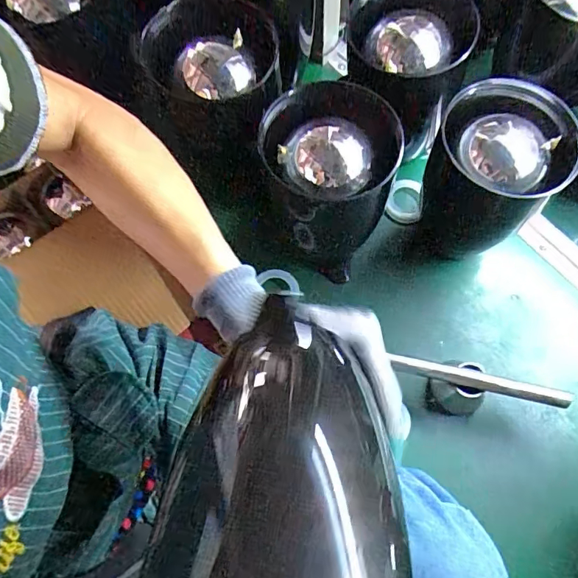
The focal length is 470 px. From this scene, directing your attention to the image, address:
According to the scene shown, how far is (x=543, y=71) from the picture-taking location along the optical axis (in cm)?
59.9

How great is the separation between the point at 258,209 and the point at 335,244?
9.2 cm

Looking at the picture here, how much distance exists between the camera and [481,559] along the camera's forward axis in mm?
358

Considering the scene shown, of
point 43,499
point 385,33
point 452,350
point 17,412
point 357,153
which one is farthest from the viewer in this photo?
point 452,350

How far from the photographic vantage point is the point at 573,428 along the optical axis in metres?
0.502

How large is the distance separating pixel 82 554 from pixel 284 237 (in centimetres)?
35.0

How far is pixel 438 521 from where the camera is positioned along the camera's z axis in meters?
0.371

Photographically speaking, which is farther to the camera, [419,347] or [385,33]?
[419,347]

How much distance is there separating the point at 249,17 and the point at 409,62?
0.542 ft

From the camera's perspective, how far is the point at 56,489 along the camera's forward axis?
0.345 m

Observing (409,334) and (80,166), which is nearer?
(80,166)

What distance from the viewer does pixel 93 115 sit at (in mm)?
358

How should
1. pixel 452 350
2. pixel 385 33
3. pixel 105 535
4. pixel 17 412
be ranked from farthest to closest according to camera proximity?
pixel 452 350
pixel 385 33
pixel 105 535
pixel 17 412

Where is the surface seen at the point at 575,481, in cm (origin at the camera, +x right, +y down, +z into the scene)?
(31.7, 21.3, 48.6)

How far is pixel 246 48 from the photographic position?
483mm

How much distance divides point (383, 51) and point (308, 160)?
15.9 centimetres

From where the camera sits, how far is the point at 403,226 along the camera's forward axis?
1.971ft

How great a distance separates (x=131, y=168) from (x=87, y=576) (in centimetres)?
32.0

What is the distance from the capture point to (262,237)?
55.3 centimetres

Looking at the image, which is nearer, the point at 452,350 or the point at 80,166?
the point at 80,166

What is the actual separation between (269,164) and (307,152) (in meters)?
0.038

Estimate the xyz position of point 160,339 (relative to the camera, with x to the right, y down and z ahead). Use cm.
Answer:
(-13.7, 5.5, 52.1)

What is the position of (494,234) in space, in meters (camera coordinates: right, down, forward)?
(0.232, -0.061, 0.513)
